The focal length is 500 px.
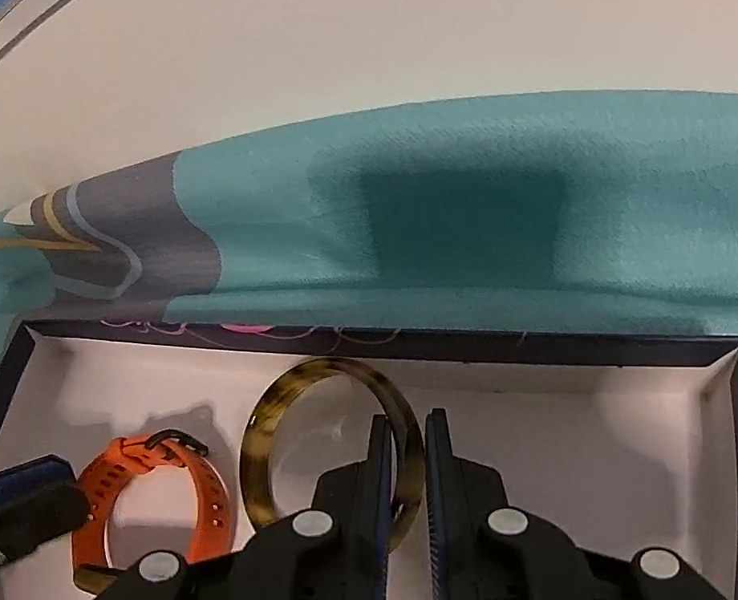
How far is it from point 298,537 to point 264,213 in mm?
153

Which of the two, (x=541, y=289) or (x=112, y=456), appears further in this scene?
(x=541, y=289)

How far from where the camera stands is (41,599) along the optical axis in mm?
149

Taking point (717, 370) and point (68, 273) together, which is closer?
point (717, 370)

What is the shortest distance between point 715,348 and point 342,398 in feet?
0.366

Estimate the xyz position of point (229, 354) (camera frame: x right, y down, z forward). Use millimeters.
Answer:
(-48, 18, 164)

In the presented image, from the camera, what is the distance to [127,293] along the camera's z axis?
0.886 feet

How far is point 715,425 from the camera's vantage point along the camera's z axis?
0.105m

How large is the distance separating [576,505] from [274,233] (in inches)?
6.24

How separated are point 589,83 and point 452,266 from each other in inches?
3.50

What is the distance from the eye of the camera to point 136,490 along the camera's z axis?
163 mm

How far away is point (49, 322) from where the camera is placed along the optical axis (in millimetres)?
203

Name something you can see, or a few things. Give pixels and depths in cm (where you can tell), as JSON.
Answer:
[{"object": "bangle", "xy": [265, 443]}, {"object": "strap", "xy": [209, 492], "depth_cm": 14.2}]

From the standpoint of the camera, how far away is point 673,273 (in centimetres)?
15.8

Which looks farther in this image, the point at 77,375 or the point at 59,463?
the point at 77,375

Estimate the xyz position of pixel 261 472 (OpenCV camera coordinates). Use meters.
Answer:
(-0.033, 0.052, 0.142)

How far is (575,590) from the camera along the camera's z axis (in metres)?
0.059

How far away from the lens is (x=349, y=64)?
0.535 feet
